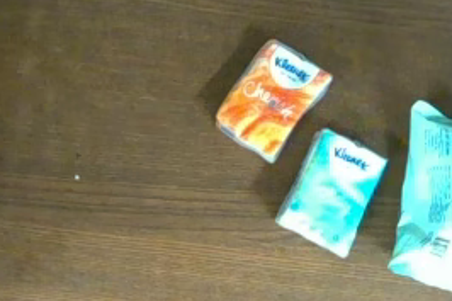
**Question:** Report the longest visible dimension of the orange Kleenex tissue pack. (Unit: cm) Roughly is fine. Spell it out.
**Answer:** eight centimetres

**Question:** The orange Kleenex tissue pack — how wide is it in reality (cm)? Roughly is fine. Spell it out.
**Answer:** five centimetres

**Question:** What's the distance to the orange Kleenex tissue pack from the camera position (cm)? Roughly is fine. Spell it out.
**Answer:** forty centimetres

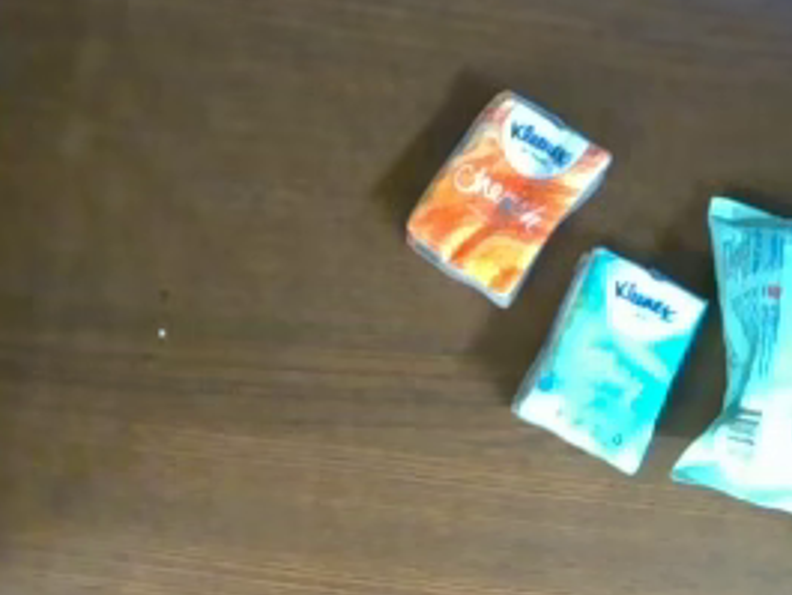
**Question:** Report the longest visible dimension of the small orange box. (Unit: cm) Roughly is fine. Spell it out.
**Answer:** eight centimetres

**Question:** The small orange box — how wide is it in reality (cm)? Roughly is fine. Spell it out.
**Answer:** five centimetres

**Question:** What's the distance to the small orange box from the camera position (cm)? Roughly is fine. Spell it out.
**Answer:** forty centimetres

